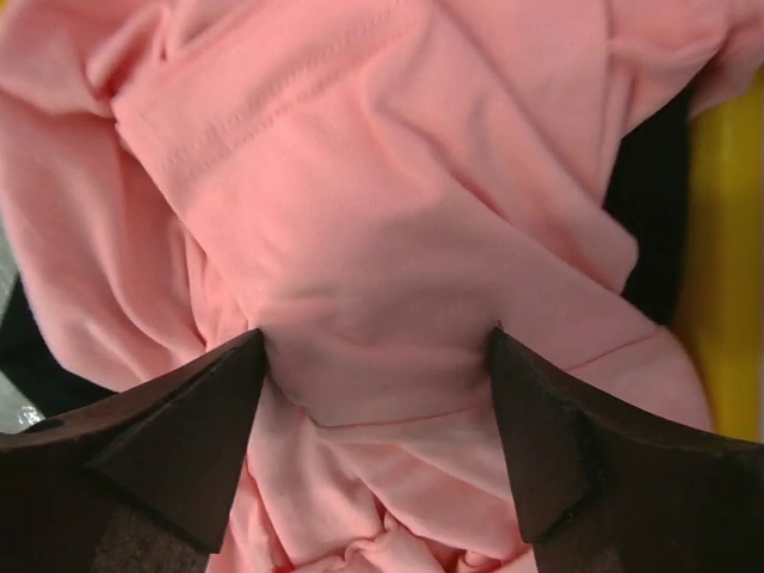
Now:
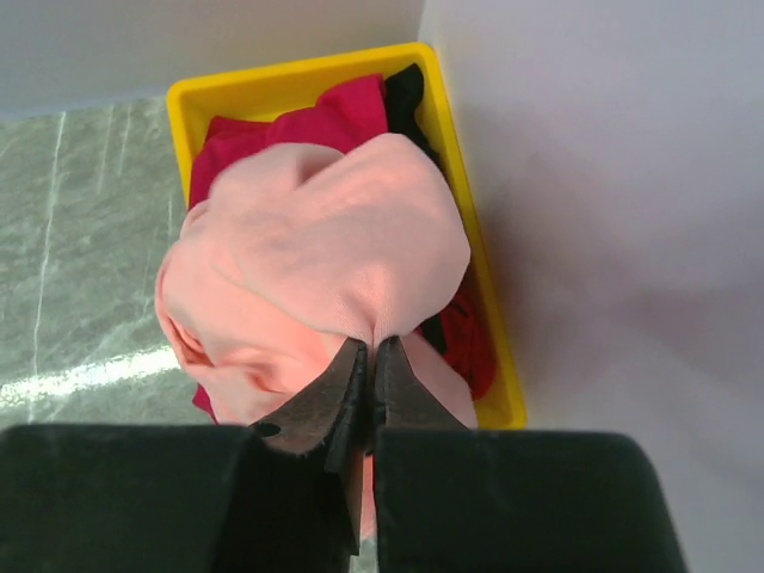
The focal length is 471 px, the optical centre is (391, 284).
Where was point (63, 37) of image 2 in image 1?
out of view
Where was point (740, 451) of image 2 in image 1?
out of view
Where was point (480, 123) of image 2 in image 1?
out of view
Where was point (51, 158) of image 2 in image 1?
out of view
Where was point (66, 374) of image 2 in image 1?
out of view
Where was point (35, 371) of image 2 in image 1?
out of view
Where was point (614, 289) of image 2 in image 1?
out of view
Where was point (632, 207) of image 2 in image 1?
out of view
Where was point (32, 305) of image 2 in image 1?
out of view
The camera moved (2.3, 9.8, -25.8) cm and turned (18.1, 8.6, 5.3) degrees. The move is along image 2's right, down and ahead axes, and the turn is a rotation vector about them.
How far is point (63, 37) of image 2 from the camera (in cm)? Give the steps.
Match in image 1: out of view, so can't triangulate
Estimated depth ≈ 37.4 cm
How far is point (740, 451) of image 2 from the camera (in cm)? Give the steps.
Match in image 1: out of view, so can't triangulate
Estimated depth ≈ 19.7 cm
